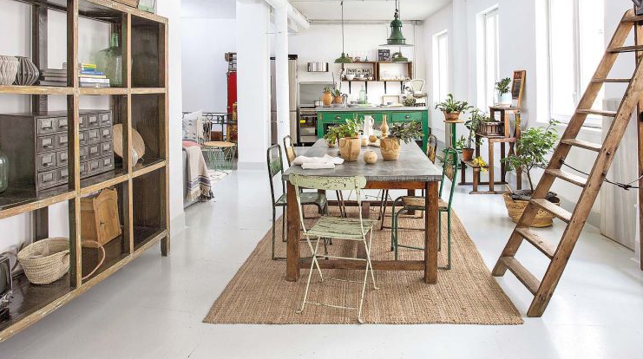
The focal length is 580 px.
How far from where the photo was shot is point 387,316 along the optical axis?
12.2ft

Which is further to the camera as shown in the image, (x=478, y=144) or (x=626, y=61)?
(x=478, y=144)

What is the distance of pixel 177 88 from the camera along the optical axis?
606 centimetres

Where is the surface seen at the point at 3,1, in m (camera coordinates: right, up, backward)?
(-2.03, 1.14, -3.74)

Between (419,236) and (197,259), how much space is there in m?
2.18

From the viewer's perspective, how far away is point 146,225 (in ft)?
16.8

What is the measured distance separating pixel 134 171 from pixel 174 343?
163cm

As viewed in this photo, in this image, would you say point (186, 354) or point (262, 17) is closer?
point (186, 354)

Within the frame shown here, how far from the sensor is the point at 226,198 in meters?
8.23

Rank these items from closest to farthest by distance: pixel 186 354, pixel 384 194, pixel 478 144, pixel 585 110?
pixel 186 354
pixel 585 110
pixel 384 194
pixel 478 144

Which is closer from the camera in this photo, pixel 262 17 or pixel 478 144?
pixel 478 144

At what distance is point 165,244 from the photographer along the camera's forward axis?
520 centimetres

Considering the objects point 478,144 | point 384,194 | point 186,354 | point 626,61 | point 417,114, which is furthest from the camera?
point 417,114

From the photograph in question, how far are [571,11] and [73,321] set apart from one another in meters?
6.55

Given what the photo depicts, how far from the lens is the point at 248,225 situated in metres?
6.49

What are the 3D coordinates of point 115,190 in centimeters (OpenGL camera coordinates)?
(-169, -9, -481)

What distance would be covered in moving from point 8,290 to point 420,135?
10.2 ft

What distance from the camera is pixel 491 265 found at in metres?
4.79

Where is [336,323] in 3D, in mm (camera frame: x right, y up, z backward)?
(92, -891, -3626)

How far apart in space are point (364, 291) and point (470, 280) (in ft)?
3.06

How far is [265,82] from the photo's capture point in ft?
36.4

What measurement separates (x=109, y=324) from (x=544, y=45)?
6568 millimetres

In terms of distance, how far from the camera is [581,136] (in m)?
6.24
